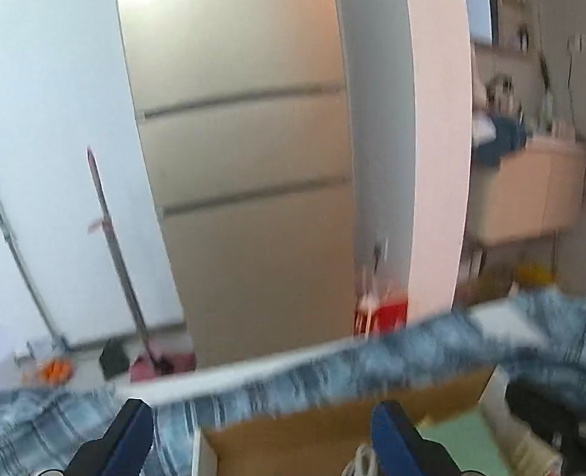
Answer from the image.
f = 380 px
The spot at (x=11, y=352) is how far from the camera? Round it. The spot at (x=11, y=352) appears at a camera distance of 150 cm.
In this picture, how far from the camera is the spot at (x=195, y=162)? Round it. From the viewpoint of this photo, the spot at (x=195, y=162) is 88 cm away.
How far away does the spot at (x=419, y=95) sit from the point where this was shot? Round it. The depth of the spot at (x=419, y=95) is 105 cm.
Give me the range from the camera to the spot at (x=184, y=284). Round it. The distance between the lens and the spot at (x=184, y=284) is 98 cm.
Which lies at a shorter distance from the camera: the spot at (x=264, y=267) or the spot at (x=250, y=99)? Out of the spot at (x=264, y=267) and the spot at (x=250, y=99), closest to the camera is the spot at (x=250, y=99).
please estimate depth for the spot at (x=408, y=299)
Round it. From the viewpoint of this photo, the spot at (x=408, y=299) is 134 cm away.
